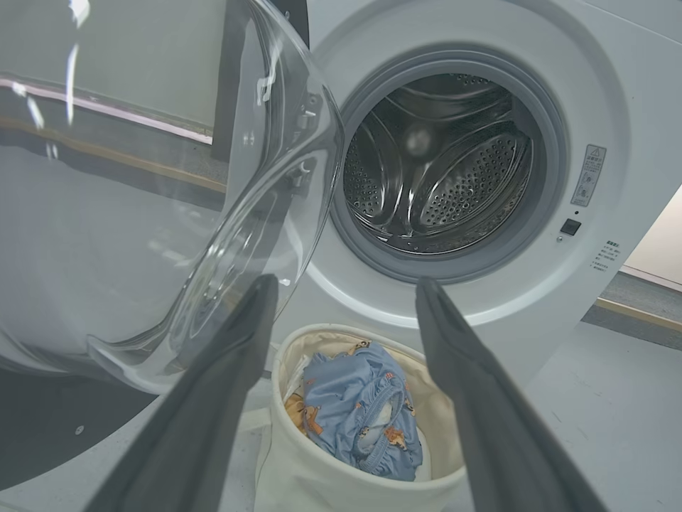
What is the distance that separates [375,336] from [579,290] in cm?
33.8

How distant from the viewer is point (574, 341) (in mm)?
1177

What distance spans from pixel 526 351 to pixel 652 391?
0.825 meters

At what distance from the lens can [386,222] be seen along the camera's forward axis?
93.8cm

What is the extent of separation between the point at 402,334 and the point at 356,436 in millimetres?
194

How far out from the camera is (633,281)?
1481mm

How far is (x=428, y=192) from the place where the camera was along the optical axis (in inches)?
34.71

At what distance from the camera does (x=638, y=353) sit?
3.987 feet

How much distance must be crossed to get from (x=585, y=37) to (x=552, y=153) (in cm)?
13.9

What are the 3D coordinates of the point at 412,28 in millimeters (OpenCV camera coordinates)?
(86, -275, 411)

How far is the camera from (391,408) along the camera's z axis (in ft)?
1.686

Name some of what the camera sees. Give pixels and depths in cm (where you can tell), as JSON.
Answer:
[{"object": "bowl", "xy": [79, 214]}, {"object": "shiny drum", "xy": [442, 171], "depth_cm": 85.2}]

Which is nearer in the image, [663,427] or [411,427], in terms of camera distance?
[411,427]

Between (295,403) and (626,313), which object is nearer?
(295,403)

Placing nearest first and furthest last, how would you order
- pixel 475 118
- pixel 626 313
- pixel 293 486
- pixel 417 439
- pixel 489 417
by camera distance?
pixel 489 417 → pixel 293 486 → pixel 417 439 → pixel 475 118 → pixel 626 313

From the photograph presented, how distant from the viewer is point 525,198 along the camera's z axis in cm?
51.8

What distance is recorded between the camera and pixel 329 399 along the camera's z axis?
508 millimetres

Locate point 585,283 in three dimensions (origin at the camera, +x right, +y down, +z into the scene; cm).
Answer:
(38.3, 4.3, 53.0)
